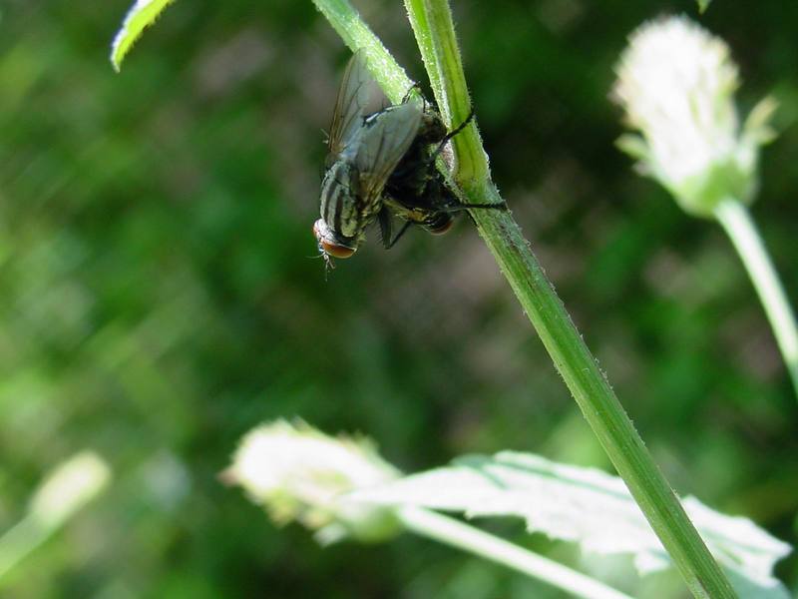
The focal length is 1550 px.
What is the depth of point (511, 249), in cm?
5.7
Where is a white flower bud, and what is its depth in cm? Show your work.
Location: (688, 115)
Edge pixels: (650, 23), (722, 199)
Size in the image = √((722 − 650)² + (199 − 23)²) = 190 px
True size ≈ 1.1 cm
Depth = focal length × true size / size in the image = 1550 × 1.1 / 190 = 9.0 cm
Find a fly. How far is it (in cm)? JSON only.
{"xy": [383, 170], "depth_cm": 7.2}
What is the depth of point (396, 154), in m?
0.071
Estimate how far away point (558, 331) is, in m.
0.056
